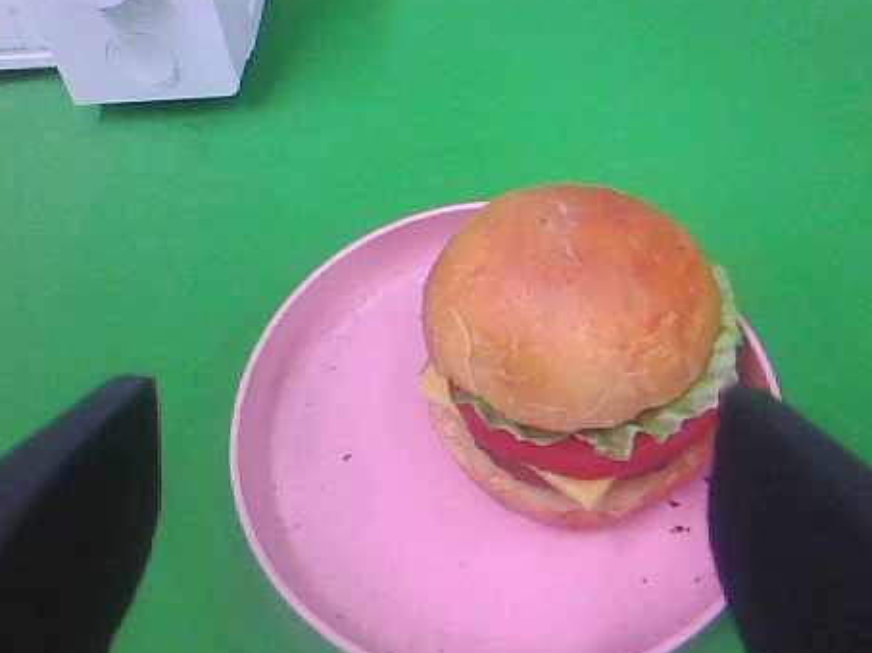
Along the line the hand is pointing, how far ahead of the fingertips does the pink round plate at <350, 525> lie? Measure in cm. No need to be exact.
21
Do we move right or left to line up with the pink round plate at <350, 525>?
left
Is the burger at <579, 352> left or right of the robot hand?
right
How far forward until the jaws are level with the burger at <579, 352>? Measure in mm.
182
